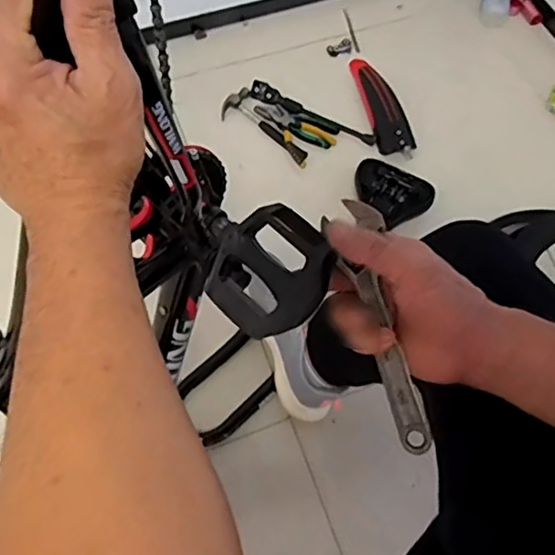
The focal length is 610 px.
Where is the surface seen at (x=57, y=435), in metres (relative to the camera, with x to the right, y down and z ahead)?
(-0.080, 0.057, 0.231)

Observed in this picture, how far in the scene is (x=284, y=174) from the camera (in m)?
1.288

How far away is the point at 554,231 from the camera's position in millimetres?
1122

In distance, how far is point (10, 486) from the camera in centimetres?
23.5

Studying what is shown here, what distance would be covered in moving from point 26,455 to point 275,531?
0.844 m

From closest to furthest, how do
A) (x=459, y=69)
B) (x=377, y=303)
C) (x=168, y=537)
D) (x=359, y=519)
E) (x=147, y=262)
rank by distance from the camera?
(x=168, y=537), (x=377, y=303), (x=147, y=262), (x=359, y=519), (x=459, y=69)

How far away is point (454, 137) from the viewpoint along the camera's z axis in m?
1.360

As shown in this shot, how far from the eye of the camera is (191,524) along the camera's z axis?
0.754ft

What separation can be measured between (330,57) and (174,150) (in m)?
1.098

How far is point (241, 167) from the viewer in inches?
51.78

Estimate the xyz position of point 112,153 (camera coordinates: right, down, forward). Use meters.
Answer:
(-0.081, -0.061, 0.293)

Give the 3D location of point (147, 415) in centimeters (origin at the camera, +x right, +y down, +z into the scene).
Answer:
(-5.1, 5.3, 24.8)

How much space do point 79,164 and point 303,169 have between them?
102.1 cm

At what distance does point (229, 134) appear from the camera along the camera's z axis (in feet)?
4.339

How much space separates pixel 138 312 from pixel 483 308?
238 mm

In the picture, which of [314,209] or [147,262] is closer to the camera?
[147,262]

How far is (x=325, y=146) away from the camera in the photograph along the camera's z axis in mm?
1288

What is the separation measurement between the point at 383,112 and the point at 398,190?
0.663ft

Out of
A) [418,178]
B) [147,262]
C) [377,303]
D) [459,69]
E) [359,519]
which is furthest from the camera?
[459,69]

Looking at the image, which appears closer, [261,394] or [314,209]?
[261,394]

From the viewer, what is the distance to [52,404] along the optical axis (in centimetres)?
24.0

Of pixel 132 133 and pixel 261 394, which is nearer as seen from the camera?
pixel 132 133

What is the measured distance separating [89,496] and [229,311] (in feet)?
0.875
